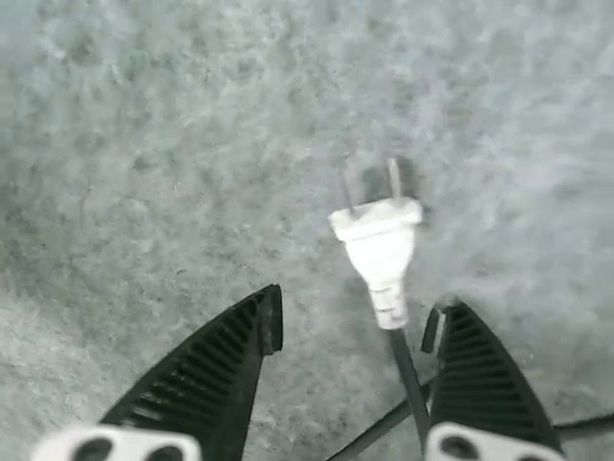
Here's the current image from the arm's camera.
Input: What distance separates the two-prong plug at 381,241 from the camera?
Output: around 13.0 cm
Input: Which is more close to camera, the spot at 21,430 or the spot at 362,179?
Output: the spot at 362,179
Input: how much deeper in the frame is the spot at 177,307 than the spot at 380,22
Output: around 6.4 cm
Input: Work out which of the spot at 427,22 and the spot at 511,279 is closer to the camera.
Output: the spot at 427,22
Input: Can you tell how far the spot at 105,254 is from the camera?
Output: around 17.2 cm
